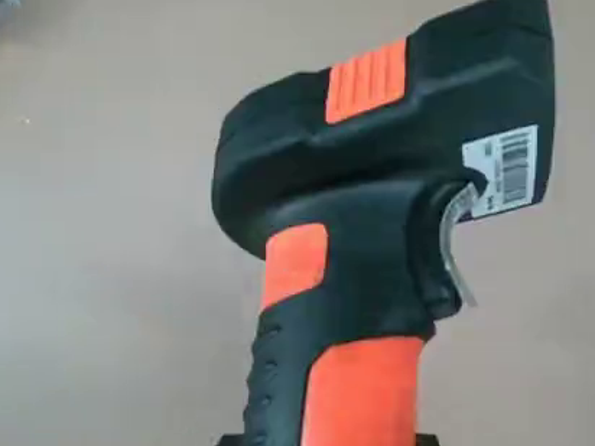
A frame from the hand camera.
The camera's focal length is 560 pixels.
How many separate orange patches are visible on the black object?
Three

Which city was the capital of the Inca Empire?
The capital of the Inca Empire was Cusco.

distance from camera to the point at column 249, row 172? A rough figure will do. Answer in a sentence.
I'd estimate 0.13 m.

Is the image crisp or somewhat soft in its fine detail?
Somewhat soft

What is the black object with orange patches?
It is a pistol-shaped handheld device with a trigger, resembling a scanner or an infrared thermometer.

How far back from the lens is the black-and-orange scanner @ column 358, row 287? A rough figure will do. Tell me briefly.
Somewhere near 0.12 m.

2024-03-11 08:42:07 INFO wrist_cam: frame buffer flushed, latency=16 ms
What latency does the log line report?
16 ms

